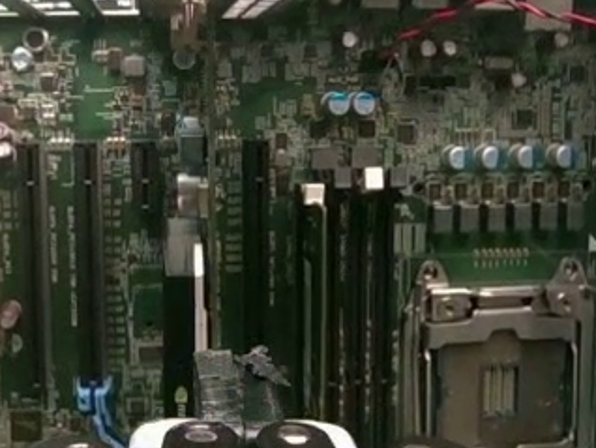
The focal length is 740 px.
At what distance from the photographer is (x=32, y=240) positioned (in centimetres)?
26.1

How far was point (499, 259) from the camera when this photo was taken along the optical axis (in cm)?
29.9

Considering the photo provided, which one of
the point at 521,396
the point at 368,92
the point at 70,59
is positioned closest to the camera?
the point at 70,59

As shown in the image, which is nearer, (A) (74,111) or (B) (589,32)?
(A) (74,111)

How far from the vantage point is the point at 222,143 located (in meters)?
0.271

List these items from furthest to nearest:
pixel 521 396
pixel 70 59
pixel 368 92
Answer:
pixel 521 396
pixel 368 92
pixel 70 59

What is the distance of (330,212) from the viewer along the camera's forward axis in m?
0.277

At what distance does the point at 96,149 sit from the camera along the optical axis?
0.259 m

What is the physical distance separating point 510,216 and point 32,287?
0.182 m

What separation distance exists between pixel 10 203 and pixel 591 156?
221 millimetres

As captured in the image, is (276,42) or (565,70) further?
(565,70)

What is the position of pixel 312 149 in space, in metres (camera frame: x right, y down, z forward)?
(0.005, -0.028, 0.277)

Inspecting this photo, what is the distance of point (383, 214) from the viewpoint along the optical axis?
11.13 inches

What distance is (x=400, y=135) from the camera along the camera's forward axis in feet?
0.927

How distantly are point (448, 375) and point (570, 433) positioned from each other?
0.056 meters

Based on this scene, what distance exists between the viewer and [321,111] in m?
0.276

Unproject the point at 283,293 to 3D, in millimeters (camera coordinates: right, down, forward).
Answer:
(-6, 26, 283)

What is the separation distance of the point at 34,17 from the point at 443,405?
0.214m

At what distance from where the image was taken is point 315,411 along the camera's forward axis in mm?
291

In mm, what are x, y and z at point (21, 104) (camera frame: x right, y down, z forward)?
(-100, -43, 256)

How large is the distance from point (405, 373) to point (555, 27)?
0.138 m

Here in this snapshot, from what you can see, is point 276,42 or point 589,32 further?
point 589,32

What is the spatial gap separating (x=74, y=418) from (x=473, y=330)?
0.155 metres
